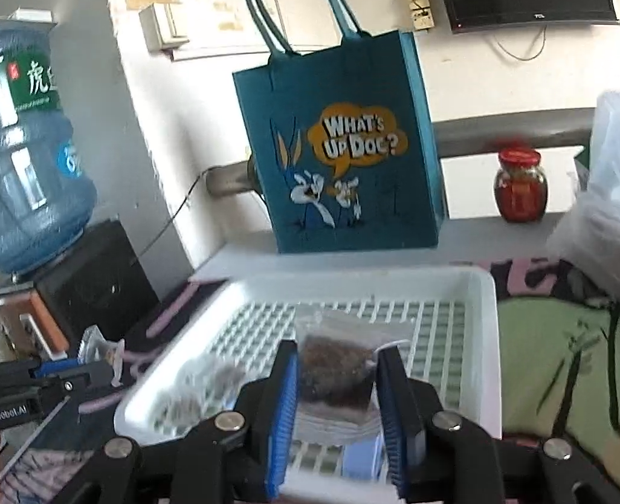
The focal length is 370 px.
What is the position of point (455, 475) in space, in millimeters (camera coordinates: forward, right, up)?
(58, 27, -43)

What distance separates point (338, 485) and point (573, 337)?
0.238 metres

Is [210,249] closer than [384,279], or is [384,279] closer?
[384,279]

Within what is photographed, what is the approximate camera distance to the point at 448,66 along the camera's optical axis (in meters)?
1.331

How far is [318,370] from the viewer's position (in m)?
0.118

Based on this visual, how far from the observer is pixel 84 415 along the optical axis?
13.58 inches

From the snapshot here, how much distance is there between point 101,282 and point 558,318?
0.643 metres

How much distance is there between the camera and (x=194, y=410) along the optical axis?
0.289 m

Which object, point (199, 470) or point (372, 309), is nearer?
point (199, 470)

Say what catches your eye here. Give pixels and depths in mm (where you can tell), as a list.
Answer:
- blue water bottle [11,148]
- white lattice tray [361,278]: 401 mm
- blue cartoon tote bag [343,161]: 509 mm
- red-lidded jar [521,185]: 446 mm
- similar dark-filled clear packet [334,372]

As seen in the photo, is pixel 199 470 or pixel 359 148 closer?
pixel 199 470

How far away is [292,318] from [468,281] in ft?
0.626

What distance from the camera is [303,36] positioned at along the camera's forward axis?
1117mm

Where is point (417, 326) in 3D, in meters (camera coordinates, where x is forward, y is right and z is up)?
(0.335, 0.100, -0.070)

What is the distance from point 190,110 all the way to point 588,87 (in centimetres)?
151.8

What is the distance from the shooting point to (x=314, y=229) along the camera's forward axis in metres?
0.568

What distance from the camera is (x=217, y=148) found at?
2.402ft

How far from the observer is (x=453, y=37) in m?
1.258
